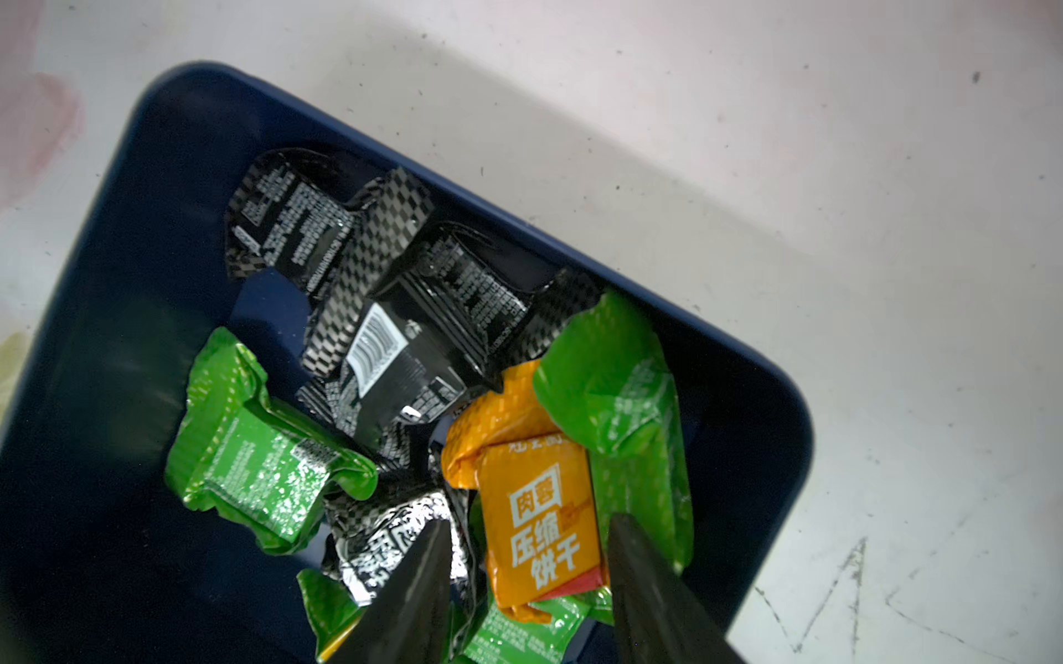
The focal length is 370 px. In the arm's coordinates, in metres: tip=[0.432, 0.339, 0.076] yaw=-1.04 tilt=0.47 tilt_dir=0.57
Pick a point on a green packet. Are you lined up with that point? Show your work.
Green packet: at (252, 464)
Going straight down, the gripper lands at: (528, 513)
Error right in the picture ≈ -0.102 m
Error up in the picture ≈ 0.003 m
Picture right, in the arm's axes = (cos(yaw), sin(yaw)) = (cos(-1.04), sin(-1.04)) = (0.506, -0.862)
Picture up, in the arm's axes = (-sin(yaw), cos(yaw)) = (0.862, 0.506)
Move = error right * picture right + error up * picture up = -0.102 * (0.506, -0.862) + 0.003 * (0.862, 0.506) = (-0.049, 0.089) m
Goal = tip + move = (0.432, 0.339) + (-0.049, 0.089) = (0.383, 0.428) m
Distance to move = sqrt((-0.049)^2 + 0.089^2) = 0.102 m
Lined up (within 0.02 m)? 0.102 >= 0.02, so no
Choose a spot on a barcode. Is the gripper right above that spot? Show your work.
Barcode: at (378, 344)
Going straight down, the gripper lands at: (528, 513)
Error right in the picture ≈ -0.045 m
Error up in the picture ≈ 0.046 m
Picture right, in the arm's axes = (cos(yaw), sin(yaw)) = (cos(-1.04), sin(-1.04)) = (0.506, -0.862)
Picture up, in the arm's axes = (-sin(yaw), cos(yaw)) = (0.862, 0.506)
Move = error right * picture right + error up * picture up = -0.045 * (0.506, -0.862) + 0.046 * (0.862, 0.506) = (0.017, 0.062) m
Goal = tip + move = (0.432, 0.339) + (0.017, 0.062) = (0.449, 0.401) m
Distance to move = sqrt(0.017^2 + 0.062^2) = 0.064 m
Lined up (within 0.02 m)? 0.064 >= 0.02, so no
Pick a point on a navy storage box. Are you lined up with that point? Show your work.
Navy storage box: at (134, 579)
Going straight down, the gripper lands at: (528, 513)
Error right in the picture ≈ -0.166 m
Error up in the picture ≈ -0.049 m
Picture right, in the arm's axes = (cos(yaw), sin(yaw)) = (cos(-1.04), sin(-1.04)) = (0.506, -0.862)
Picture up, in the arm's axes = (-sin(yaw), cos(yaw)) = (0.862, 0.506)
Move = error right * picture right + error up * picture up = -0.166 * (0.506, -0.862) + (-0.049) * (0.862, 0.506) = (-0.126, 0.118) m
Goal = tip + move = (0.432, 0.339) + (-0.126, 0.118) = (0.306, 0.457) m
Distance to move = sqrt((-0.126)^2 + 0.118^2) = 0.173 m
Lined up (within 0.02 m)? 0.173 >= 0.02, so no
